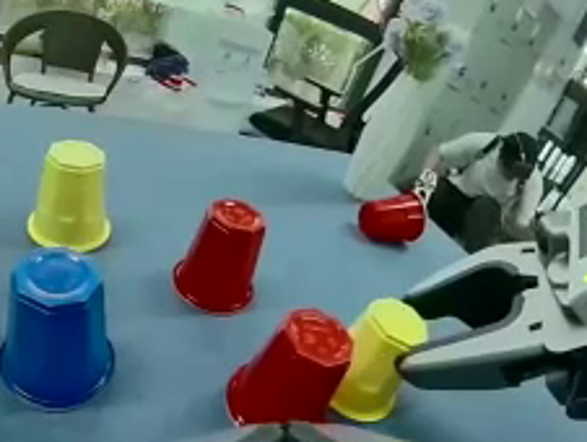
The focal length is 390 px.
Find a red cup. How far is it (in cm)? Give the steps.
Pixel: (292, 383)
Edge pixels: (259, 357), (333, 394)
Span in the image = √((333 − 259)² + (394 − 357)²) = 83 px
Physical span ≈ 5.1 cm
Depth = focal length × physical span / span in the image = 390 × 5.1 / 83 = 24.0 cm
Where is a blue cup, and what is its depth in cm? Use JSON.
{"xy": [55, 357], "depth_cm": 19.4}
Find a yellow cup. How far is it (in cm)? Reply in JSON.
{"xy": [388, 328], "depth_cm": 26.4}
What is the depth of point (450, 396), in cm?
34.2
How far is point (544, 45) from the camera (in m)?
2.485
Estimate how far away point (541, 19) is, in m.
2.319
